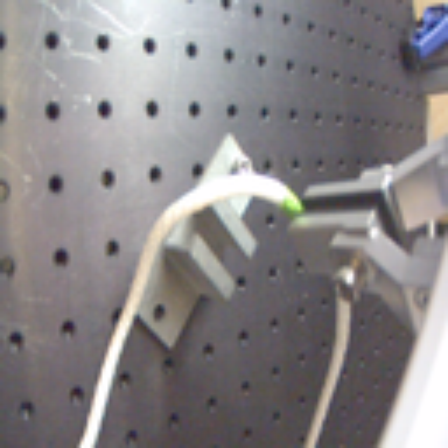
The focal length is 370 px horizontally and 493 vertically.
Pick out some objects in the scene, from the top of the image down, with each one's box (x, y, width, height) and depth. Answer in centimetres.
- blue plastic part: [410, 4, 38, 56]; 32.3 cm
- gray metal bracket: [140, 136, 116, 210]; 17.3 cm

